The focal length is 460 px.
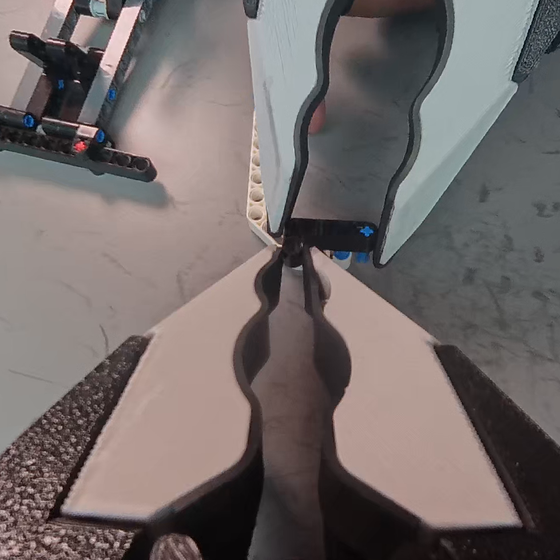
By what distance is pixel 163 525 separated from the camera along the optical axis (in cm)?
6.2

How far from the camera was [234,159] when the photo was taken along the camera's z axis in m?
0.20

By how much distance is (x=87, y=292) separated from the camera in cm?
17.8

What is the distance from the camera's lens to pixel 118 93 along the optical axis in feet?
0.70

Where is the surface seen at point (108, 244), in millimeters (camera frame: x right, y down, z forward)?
(-67, -13, 185)

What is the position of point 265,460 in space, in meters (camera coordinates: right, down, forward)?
(-0.005, 0.061, 0.149)

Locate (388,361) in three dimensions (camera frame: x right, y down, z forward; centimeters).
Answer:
(2.2, 1.7, 9.0)

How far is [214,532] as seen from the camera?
7.0cm

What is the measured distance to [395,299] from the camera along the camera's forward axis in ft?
0.55

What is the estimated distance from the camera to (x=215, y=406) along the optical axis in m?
0.08

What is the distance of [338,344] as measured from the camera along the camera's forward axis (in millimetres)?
96

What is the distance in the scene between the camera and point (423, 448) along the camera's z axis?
72 millimetres
